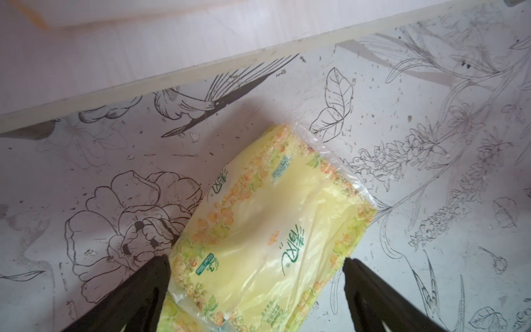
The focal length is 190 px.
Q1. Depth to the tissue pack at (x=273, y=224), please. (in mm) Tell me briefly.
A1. The depth of the tissue pack at (x=273, y=224) is 122 mm.

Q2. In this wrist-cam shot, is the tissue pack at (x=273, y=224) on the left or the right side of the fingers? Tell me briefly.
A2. Measured against the claw, the tissue pack at (x=273, y=224) lies right.

